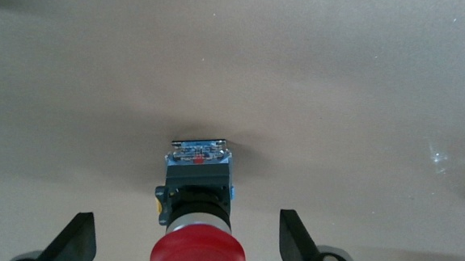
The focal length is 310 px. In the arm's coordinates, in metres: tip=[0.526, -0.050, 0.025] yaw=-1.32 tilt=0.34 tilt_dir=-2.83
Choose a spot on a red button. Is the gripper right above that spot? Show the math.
Red button: pixel (197, 256)
Spot straight below the gripper: (190, 173)
Offset right in the picture ≈ 0.006 m
Offset up in the picture ≈ 0.018 m (measured parallel to the ground, though from here the point appears below the landing spot)
Picture right, in the arm's axes = (cos(yaw), sin(yaw)) = (cos(-1.32), sin(-1.32)) = (0.248, -0.969)
Picture up, in the arm's axes = (-sin(yaw), cos(yaw)) = (0.969, 0.248)
Move = offset right × picture right + offset up × picture up = 0.006 × (0.248, -0.969) + 0.018 × (0.969, 0.248) = (0.019, -0.001) m
Goal = tip + move = (0.526, -0.050) + (0.019, -0.001) = (0.545, -0.051) m
Length of the move = √(0.019² + (-0.001)²) = 0.019 m
Lined up (within 0.02 m)? 0.019 < 0.02, so yes
